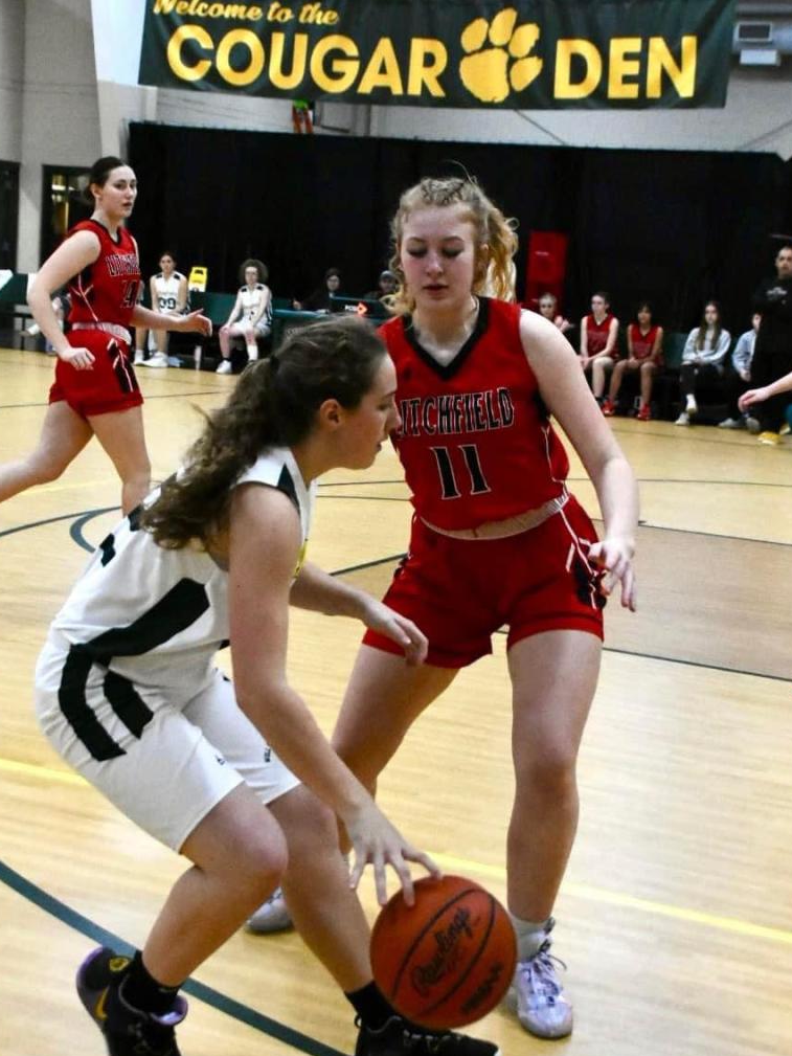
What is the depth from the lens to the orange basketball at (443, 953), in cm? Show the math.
Opposite edges: (443, 875), (443, 1032)
Physical span across the line of sight ≈ 25.5 cm
Span in the image = 1032 − 875 = 157 px
Focal length ≈ 1550 px
Distance from the camera = focal length × physical span / span in the image = 1550 × 25.5 / 157 = 251.8 cm
